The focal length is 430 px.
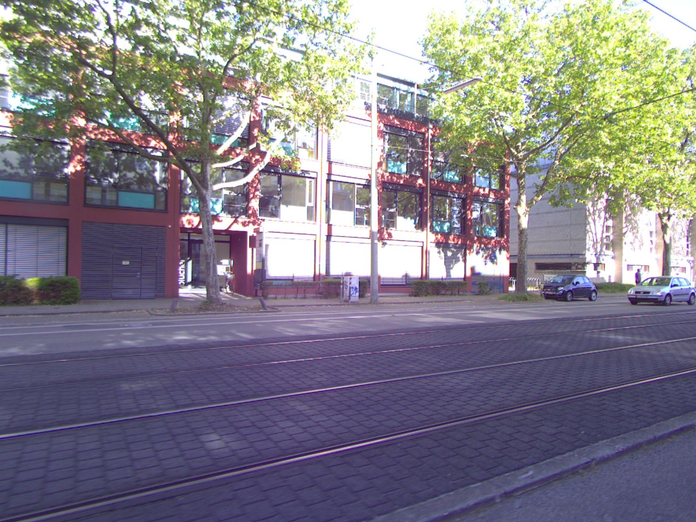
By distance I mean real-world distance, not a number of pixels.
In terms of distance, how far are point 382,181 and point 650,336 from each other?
17.7 m

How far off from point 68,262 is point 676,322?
20386 mm

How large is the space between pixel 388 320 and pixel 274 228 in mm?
11267

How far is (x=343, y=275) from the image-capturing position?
19.3 metres

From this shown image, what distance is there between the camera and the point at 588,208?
37.0 meters

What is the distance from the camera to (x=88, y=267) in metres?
17.0

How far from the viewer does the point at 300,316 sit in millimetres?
12687

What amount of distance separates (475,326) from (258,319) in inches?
221

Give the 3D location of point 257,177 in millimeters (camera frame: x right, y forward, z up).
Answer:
(-4508, 21166, 3981)

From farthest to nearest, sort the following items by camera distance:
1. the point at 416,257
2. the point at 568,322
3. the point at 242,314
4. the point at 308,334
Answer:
the point at 416,257, the point at 242,314, the point at 568,322, the point at 308,334

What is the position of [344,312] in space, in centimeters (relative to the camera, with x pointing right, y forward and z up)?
(-14, 1426, -162)

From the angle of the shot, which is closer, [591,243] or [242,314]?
[242,314]

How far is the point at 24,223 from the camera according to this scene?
1586cm

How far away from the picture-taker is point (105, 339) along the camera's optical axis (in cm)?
791

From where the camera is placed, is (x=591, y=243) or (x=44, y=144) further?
(x=591, y=243)

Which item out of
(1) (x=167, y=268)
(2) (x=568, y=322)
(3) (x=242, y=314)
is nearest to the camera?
(2) (x=568, y=322)

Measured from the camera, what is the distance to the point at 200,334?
28.2ft

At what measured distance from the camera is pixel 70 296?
15.5 metres

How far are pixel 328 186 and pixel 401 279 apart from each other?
7.09 m

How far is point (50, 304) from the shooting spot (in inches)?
536

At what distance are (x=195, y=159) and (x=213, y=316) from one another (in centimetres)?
503

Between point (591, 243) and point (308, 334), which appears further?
point (591, 243)

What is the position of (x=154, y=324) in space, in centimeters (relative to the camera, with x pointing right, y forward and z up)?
(-475, 1035, -149)
